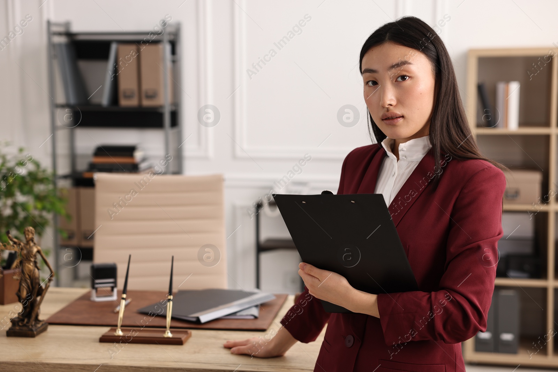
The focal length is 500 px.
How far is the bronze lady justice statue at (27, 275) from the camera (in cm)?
143.5
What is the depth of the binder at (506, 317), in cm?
289.3
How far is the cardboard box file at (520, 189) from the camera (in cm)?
283.8
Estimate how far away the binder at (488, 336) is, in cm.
292.0
